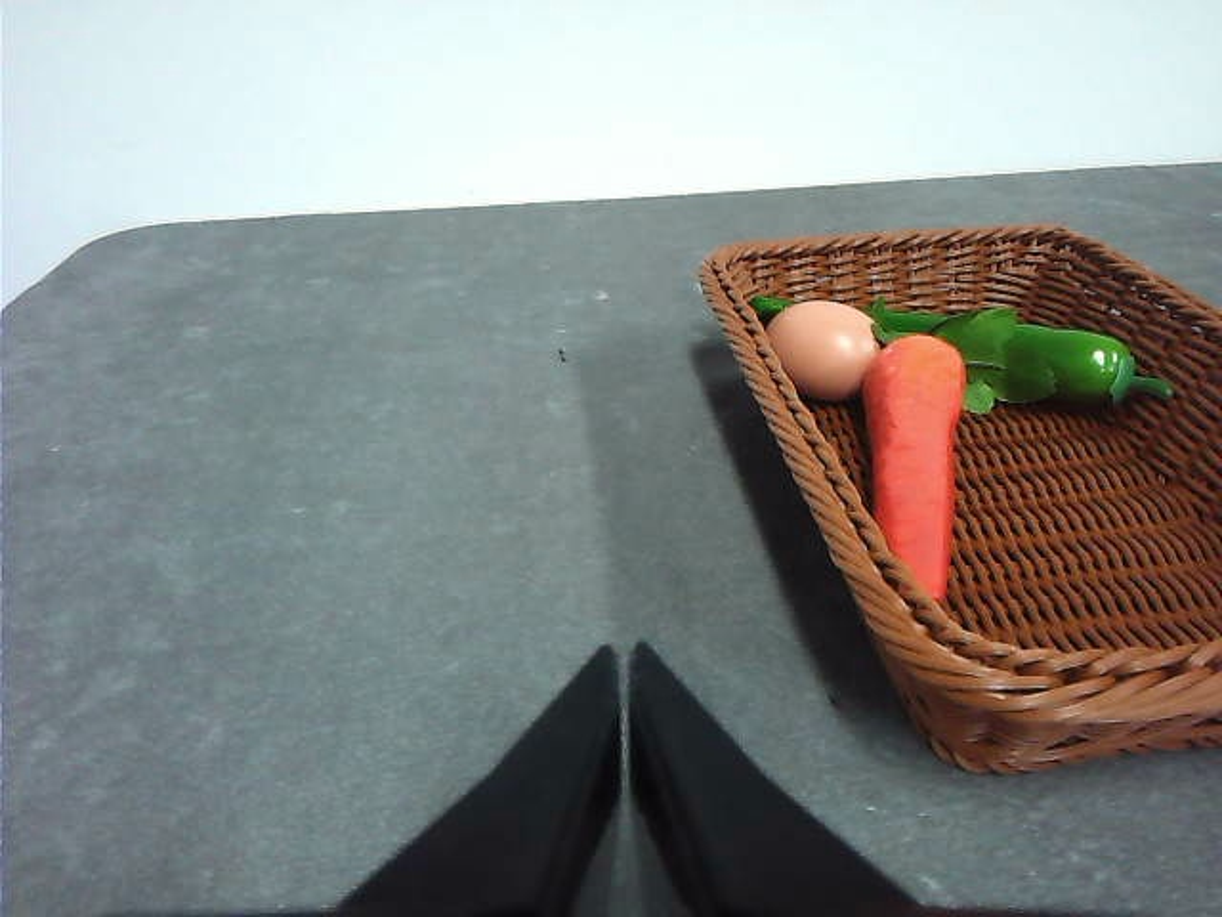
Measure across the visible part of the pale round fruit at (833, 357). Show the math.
Real size ≈ 4.6 cm
Edge pixels: (806, 303), (853, 395)
Size in the image = √((853 - 806)² + (395 - 303)²) = 103 px
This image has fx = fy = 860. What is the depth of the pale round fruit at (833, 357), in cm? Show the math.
Depth = focal length · real size / size in the image = 860 · 4.6 / 103 = 38.4 cm
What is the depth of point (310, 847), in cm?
23.4
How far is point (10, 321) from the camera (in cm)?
54.0
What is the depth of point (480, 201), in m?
0.706
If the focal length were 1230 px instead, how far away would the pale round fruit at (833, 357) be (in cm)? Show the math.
Depth = focal length · real size / size in the image = 1230 · 4.6 / 103 = 54.9 cm
